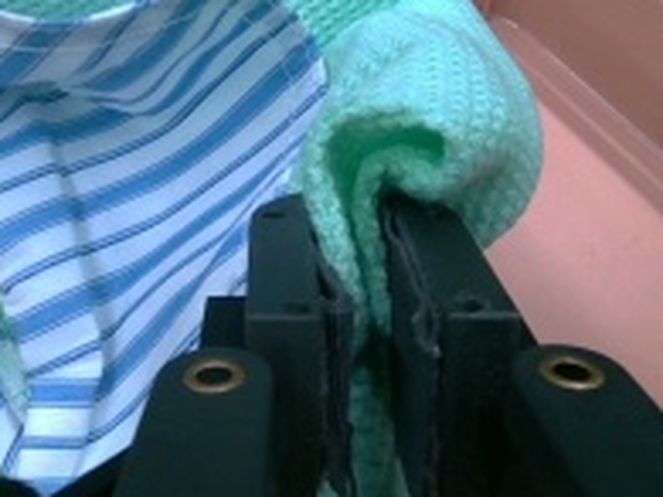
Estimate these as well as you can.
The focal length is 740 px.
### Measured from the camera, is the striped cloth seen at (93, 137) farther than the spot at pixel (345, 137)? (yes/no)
yes

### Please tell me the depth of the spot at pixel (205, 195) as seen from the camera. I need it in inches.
approximately 4.5in

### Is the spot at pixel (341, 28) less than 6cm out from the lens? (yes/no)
no

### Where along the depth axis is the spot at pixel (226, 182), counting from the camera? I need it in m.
approximately 0.113m

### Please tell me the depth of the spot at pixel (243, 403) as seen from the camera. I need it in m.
approximately 0.064m

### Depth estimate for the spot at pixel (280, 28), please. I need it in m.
approximately 0.121m

